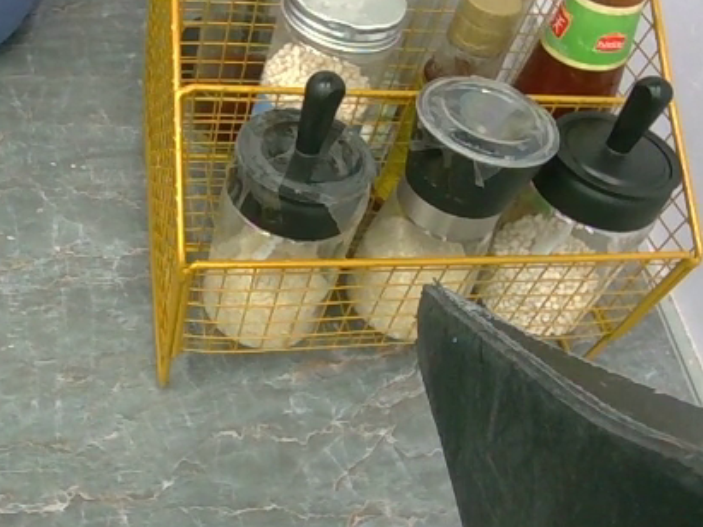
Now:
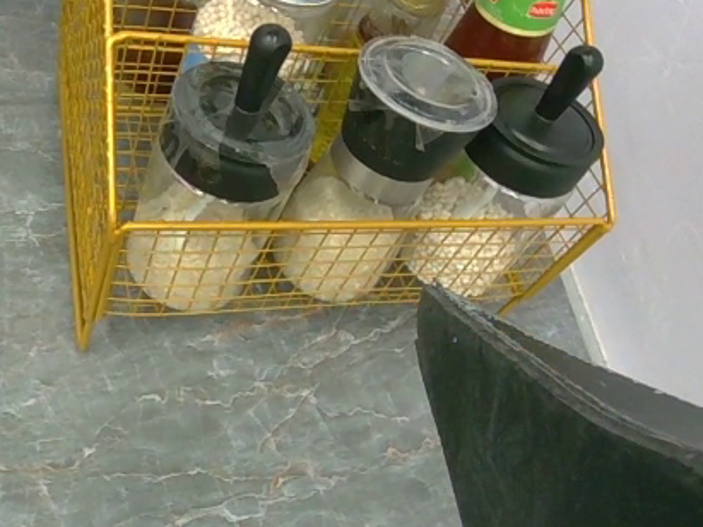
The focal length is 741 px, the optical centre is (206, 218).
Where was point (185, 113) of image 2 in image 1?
[247, 158]
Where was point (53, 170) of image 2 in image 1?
[138, 217]
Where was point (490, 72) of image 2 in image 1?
[557, 108]
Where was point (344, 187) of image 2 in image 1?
[412, 226]
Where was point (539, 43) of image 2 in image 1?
[611, 77]
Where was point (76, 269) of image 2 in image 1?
[156, 309]
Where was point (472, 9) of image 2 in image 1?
[539, 47]
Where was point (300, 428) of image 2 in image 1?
[377, 467]
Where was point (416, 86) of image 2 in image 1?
[474, 124]
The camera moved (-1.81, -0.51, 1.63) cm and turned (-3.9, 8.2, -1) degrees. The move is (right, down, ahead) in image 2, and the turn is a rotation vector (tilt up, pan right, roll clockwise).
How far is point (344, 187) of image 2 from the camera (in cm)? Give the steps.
Same point in image 1: (412, 226)
Lens distortion: small
Corrected for the turn = (412, 226) rotated by (3.9, -8.2, 1) degrees = (302, 179)
Parallax in x = 302 - 344 = -42 px
Pixels from centre = 302 - 206 = 96 px
Depth = (focal length * move right - pixels from centre * move ahead) / parallax = (741 * (-1.81) - 96 * 1.63) / (-42) = (-1341.21 - 156.48) / (-42) = -1497.69 / (-42) = 35.7 cm
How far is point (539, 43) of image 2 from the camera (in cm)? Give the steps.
Same point in image 1: (611, 77)
Lens distortion: small
Corrected for the turn = (611, 77) rotated by (3.9, -8.2, 1) degrees = (490, 41)
Parallax in x = 490 - 539 = -49 px
Pixels from centre = 490 - 206 = 284 px
Depth = (focal length * move right - pixels from centre * move ahead) / parallax = (741 * (-1.81) - 284 * 1.63) / (-49) = (-1341.21 - 462.92) / (-49) = -1804.13 / (-49) = 36.8 cm
